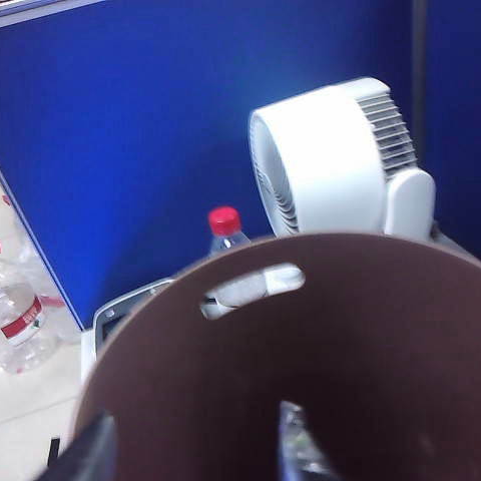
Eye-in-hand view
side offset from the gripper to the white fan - right by 0.099 m
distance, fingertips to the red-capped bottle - 0.398 m
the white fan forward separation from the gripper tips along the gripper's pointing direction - 0.385 m
